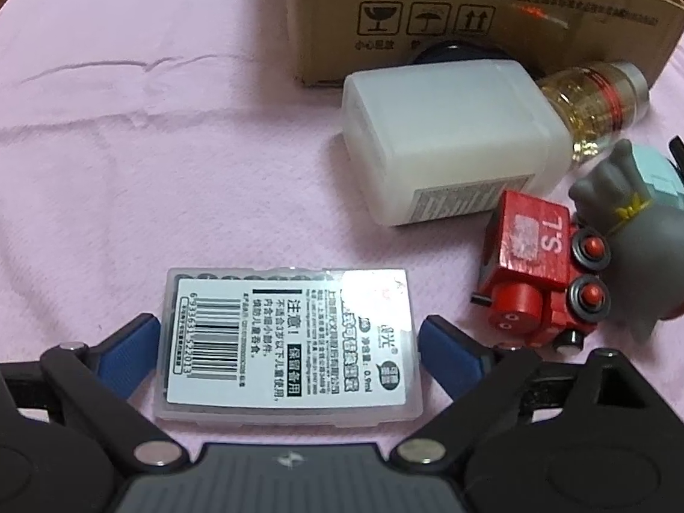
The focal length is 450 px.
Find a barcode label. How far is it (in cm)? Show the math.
Pixel: (289, 346)
Edge pixels: (167, 342), (412, 338)
Span in pixels = √((412 - 167)² + (342 - 338)²) = 245 px
True span ≈ 8.4 cm
Depth = focal length · true span / span in pixels = 450 · 8.4 / 245 = 15.4 cm
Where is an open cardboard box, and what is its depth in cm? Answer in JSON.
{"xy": [476, 9], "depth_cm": 18.5}
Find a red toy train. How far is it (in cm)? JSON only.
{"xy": [536, 274], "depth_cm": 13.8}
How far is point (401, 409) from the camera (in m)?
0.134
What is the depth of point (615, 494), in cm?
4.1
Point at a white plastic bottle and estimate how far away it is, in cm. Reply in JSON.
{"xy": [446, 136], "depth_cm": 15.6}
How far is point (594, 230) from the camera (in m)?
0.147
